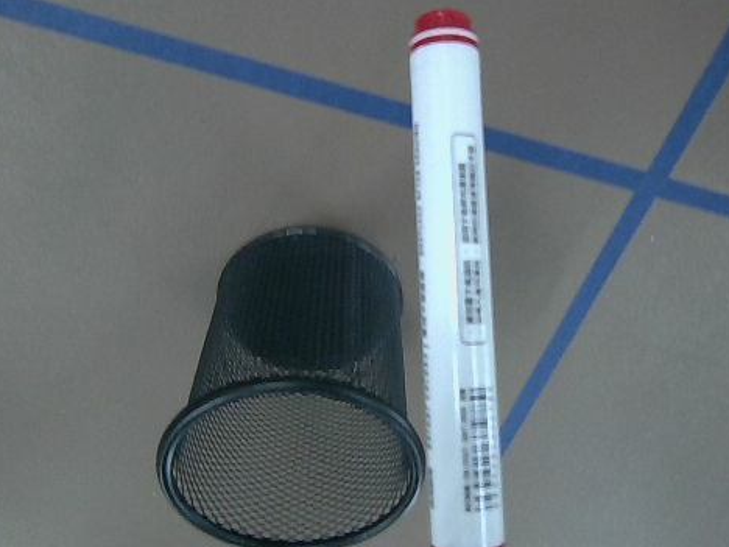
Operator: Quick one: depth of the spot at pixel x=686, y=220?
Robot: I'd estimate 32.5 cm.
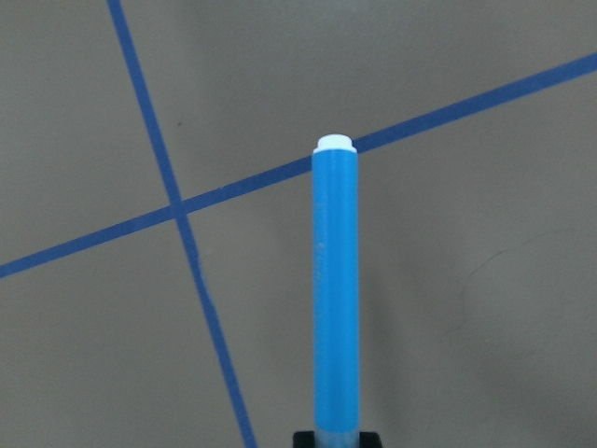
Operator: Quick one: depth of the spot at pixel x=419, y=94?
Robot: I'd estimate 27.7 cm.
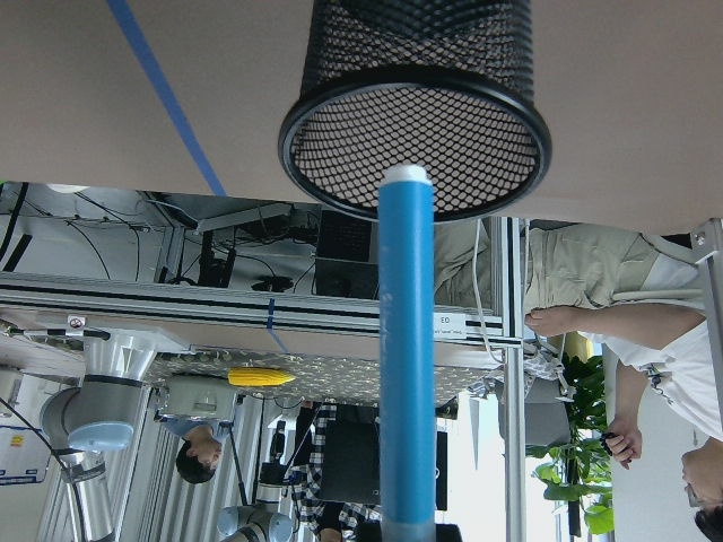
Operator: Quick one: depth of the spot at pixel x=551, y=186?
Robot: I'd estimate 37.4 cm.
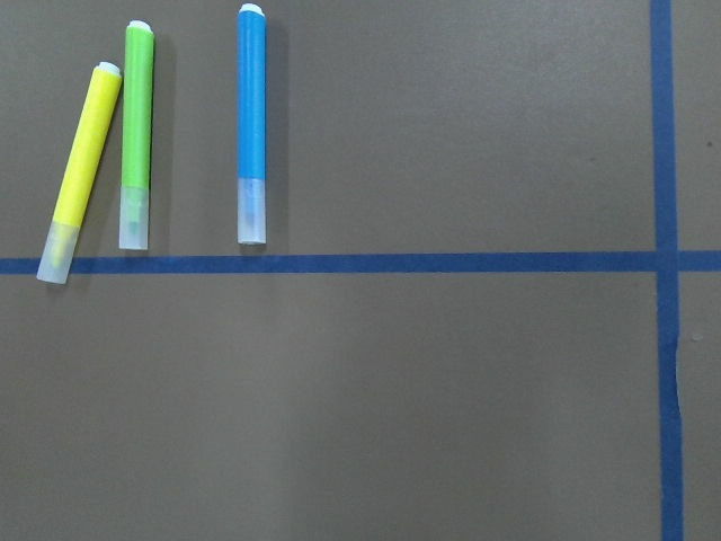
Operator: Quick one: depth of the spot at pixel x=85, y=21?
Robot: I'd estimate 32.2 cm.
